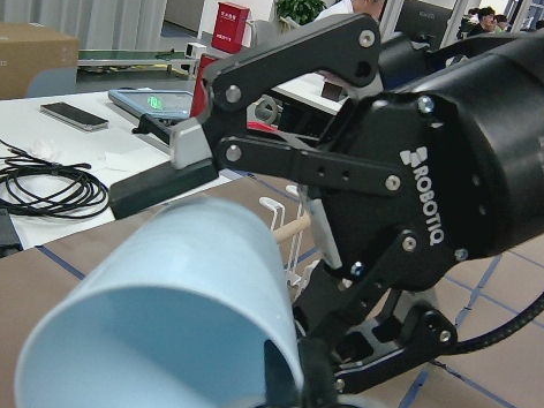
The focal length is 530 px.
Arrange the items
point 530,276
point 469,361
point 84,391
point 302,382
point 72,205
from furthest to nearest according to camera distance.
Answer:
point 530,276, point 72,205, point 469,361, point 84,391, point 302,382

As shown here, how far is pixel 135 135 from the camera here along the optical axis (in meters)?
1.331

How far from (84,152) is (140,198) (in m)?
1.065

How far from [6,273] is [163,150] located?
0.683m

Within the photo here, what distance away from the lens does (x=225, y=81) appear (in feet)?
0.552

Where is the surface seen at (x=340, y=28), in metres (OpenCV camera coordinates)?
(0.023, -0.058, 0.174)

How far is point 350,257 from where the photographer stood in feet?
0.658

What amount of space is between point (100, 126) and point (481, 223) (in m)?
1.241

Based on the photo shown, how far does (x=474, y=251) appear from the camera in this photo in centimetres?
20.5

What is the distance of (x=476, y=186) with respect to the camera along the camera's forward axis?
18.7 centimetres

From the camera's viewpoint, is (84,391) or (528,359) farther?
(528,359)

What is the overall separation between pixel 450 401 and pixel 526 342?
0.228 metres

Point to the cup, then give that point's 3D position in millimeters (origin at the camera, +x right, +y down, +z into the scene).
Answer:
[167, 306], at (-40, 39, 204)

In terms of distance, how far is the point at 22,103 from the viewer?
4.387 feet

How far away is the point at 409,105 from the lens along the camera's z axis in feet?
0.620

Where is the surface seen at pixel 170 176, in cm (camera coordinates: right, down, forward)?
(-3.4, -0.9, 17.7)

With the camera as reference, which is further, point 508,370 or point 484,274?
point 484,274

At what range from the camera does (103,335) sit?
17.2 centimetres
